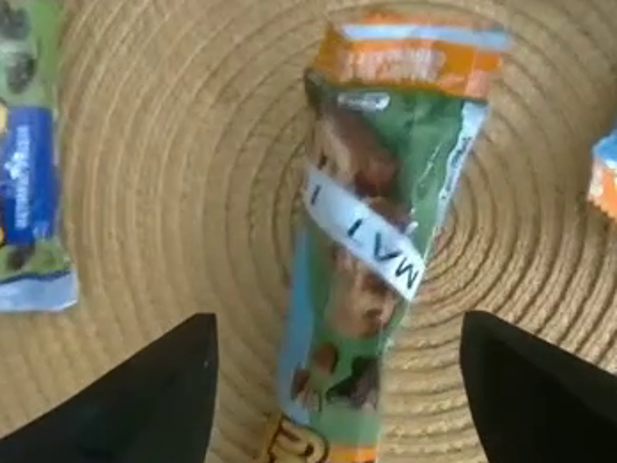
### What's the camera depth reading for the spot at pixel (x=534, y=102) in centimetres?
14.2

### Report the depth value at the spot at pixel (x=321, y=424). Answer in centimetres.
12.5

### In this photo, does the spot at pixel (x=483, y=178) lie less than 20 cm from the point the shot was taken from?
yep

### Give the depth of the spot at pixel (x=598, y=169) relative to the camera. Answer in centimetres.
12.4

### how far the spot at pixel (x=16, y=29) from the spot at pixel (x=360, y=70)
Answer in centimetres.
7.5

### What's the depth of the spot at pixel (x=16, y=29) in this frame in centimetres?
12.1

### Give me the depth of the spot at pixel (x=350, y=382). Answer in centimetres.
12.5

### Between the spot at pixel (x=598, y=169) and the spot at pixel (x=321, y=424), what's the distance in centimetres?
8.0

